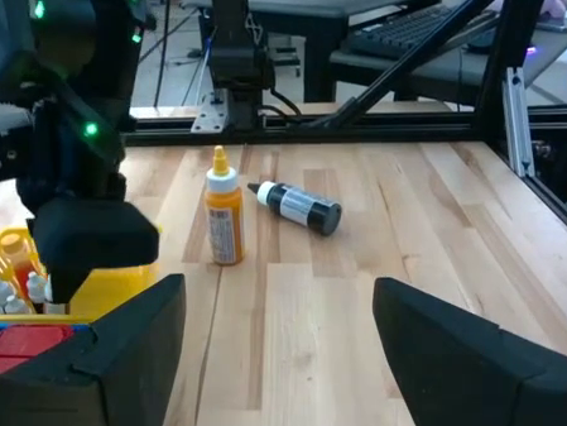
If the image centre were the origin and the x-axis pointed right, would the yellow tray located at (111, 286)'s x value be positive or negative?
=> negative
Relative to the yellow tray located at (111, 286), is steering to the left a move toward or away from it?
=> toward
